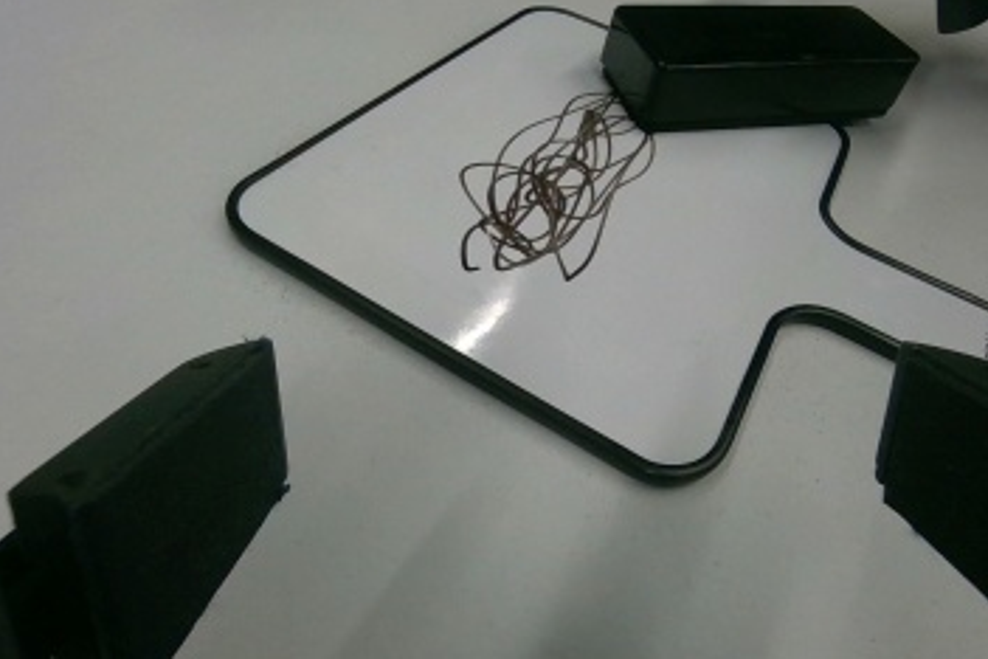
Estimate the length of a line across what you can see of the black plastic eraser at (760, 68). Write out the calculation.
Physical size ≈ 12.7 cm
Endpoints: (606, 68), (913, 68)
Apparent size = 913 - 606 = 307 px
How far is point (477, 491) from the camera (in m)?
0.14
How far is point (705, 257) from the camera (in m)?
0.20
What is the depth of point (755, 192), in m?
0.23
